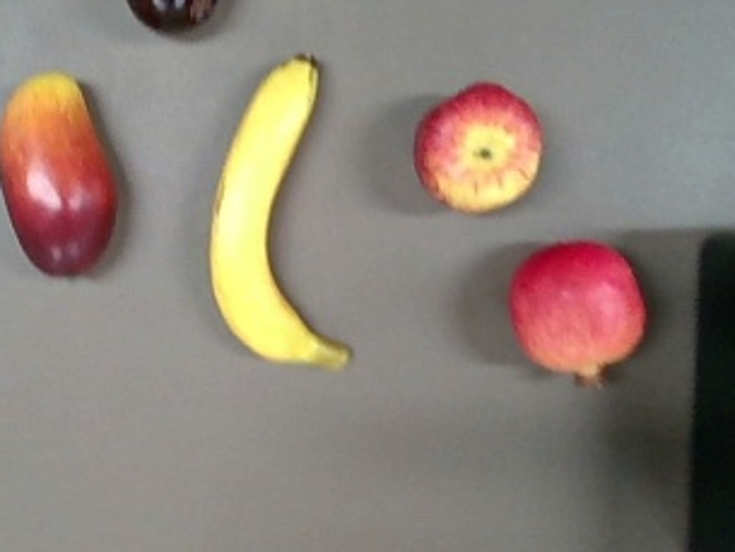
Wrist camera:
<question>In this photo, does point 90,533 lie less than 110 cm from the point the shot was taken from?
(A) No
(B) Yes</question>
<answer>(B) Yes</answer>
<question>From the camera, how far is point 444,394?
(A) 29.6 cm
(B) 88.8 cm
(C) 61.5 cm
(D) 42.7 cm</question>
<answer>(C) 61.5 cm</answer>
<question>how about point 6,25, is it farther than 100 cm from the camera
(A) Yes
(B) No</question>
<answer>(B) No</answer>
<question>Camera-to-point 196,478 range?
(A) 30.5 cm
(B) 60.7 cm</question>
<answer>(B) 60.7 cm</answer>
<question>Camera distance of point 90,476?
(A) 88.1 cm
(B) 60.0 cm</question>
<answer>(B) 60.0 cm</answer>
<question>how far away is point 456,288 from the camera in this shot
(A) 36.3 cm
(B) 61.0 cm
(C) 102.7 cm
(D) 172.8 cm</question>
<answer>(B) 61.0 cm</answer>
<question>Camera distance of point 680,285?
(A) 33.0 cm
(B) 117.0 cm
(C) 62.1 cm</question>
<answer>(C) 62.1 cm</answer>
